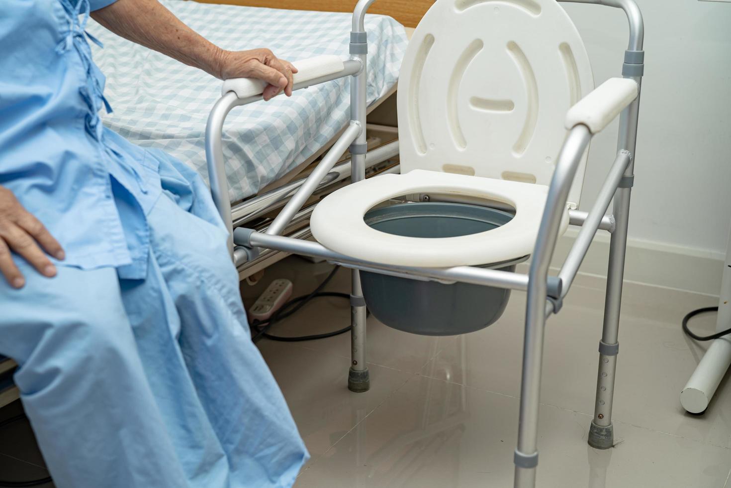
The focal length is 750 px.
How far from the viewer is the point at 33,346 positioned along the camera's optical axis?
78 cm

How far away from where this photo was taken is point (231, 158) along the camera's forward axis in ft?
4.31

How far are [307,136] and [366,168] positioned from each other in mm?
322

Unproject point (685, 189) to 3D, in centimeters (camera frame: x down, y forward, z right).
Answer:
(-15, 201, 86)

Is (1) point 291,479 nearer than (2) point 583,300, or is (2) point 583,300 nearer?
(1) point 291,479

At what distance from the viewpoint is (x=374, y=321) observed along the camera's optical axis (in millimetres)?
1958

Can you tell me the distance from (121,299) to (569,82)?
2.89 ft

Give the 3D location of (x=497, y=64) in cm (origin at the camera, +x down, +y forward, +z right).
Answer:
(-34, 141, 25)

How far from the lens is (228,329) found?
920 millimetres

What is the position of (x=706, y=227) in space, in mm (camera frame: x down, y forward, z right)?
(-45, 2012, 913)

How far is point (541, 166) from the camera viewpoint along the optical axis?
1.40m

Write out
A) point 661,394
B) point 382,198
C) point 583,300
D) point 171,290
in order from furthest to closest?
point 583,300 → point 661,394 → point 382,198 → point 171,290

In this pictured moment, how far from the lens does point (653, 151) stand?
6.62ft

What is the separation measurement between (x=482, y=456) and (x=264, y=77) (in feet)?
2.65

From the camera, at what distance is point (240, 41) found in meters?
1.86

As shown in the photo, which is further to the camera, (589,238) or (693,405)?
(693,405)

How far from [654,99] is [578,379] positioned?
2.62ft

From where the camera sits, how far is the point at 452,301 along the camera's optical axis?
122cm

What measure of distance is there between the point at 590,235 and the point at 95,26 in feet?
5.04

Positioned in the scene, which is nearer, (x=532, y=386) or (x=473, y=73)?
(x=532, y=386)

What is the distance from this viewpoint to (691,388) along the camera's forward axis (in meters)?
1.52

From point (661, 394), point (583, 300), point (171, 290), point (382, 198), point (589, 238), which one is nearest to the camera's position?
point (171, 290)

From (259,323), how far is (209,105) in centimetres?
62
